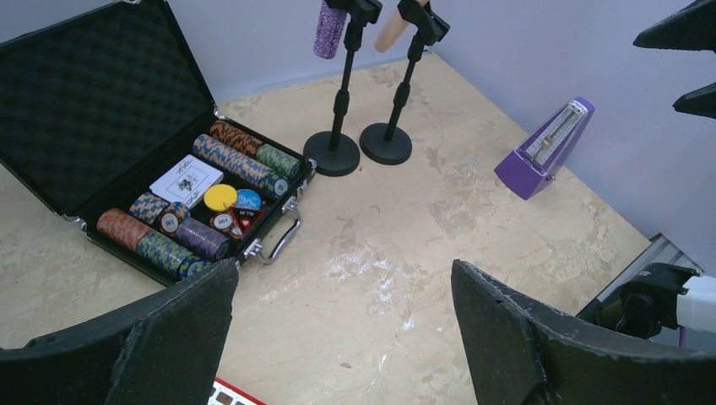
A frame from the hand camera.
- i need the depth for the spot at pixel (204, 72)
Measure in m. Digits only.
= 0.704
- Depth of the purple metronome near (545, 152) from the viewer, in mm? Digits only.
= 687
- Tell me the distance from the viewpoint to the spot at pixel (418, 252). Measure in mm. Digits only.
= 615
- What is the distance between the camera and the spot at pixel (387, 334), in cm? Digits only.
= 52.1
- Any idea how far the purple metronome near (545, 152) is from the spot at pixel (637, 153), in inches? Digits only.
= 8.5
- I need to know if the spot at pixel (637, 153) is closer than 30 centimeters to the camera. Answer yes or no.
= No
